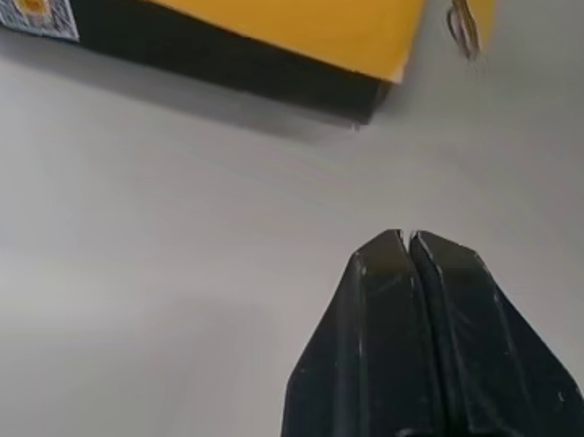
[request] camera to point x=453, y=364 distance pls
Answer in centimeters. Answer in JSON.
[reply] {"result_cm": 6.4}
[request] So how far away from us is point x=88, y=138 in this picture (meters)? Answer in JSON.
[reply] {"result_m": 0.182}
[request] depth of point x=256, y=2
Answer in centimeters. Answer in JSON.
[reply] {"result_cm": 15.3}
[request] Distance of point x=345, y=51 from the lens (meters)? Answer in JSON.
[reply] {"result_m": 0.157}
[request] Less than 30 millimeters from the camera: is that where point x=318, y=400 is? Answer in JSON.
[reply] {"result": false}
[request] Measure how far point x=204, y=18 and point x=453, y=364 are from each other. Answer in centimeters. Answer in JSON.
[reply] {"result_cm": 12.0}
